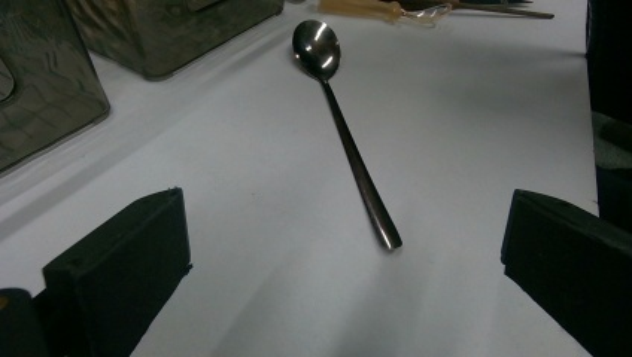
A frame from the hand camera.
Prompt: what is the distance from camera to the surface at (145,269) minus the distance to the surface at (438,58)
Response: -20.3 cm

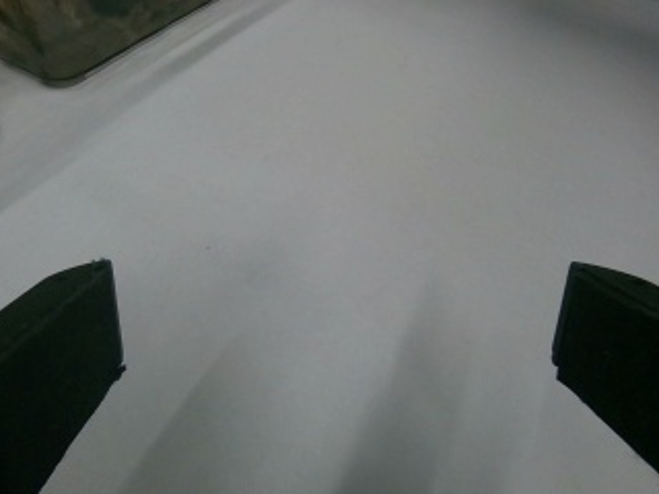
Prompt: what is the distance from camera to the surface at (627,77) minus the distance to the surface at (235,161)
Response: 10.4 cm

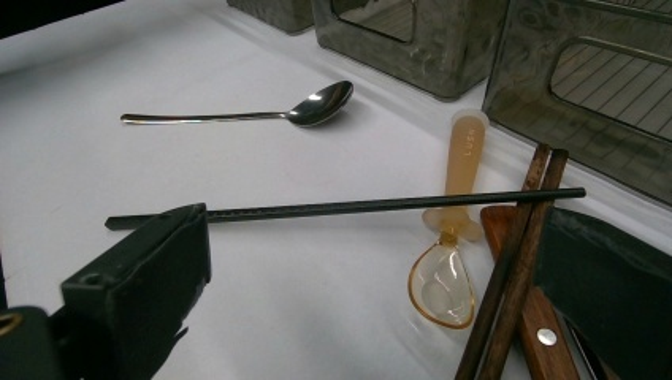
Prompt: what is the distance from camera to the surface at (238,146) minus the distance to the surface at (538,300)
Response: 10.1 cm

